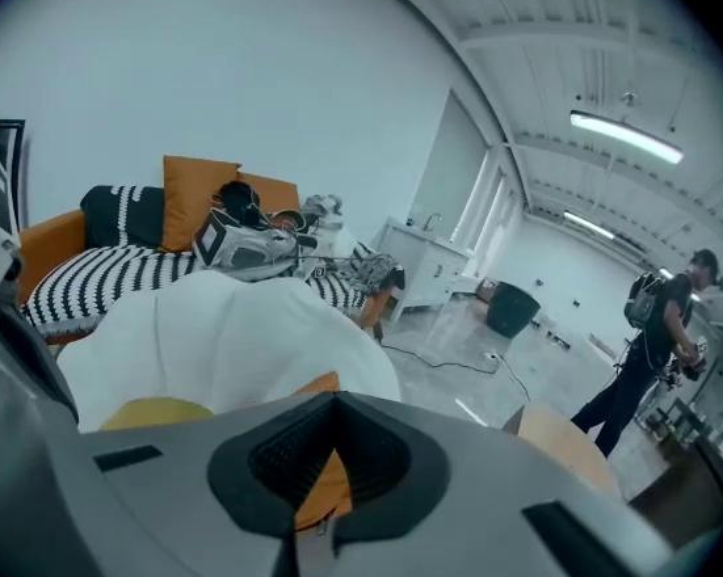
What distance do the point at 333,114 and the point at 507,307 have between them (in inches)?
113.67

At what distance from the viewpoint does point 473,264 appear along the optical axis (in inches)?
149.87

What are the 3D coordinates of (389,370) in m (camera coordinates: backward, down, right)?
(-0.313, 0.135, 0.047)

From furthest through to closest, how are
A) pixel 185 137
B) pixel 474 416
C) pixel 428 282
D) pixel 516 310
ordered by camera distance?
pixel 516 310, pixel 428 282, pixel 474 416, pixel 185 137

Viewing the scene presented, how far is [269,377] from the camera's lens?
0.34 metres

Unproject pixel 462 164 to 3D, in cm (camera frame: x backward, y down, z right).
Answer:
(-227.0, -163.1, 136.7)

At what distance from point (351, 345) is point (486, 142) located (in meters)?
3.72

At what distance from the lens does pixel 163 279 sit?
1.583 ft

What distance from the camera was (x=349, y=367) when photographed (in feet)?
1.01

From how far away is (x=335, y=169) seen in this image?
1.23 meters

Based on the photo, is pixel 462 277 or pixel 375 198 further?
pixel 462 277

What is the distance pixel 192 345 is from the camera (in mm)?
354

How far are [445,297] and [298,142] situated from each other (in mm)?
2025

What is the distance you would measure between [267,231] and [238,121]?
807 mm

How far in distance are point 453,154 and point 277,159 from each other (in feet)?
6.94

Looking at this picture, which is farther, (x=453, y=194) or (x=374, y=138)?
(x=453, y=194)

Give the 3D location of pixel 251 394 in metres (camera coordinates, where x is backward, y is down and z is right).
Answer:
(-0.338, 0.219, -0.223)

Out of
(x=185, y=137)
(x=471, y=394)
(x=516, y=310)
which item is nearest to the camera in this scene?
(x=185, y=137)

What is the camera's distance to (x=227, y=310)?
39.1cm

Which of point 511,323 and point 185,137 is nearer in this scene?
point 185,137

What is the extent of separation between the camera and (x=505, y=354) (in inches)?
76.86

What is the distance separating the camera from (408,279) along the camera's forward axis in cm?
160.8

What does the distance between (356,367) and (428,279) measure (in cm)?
156.8
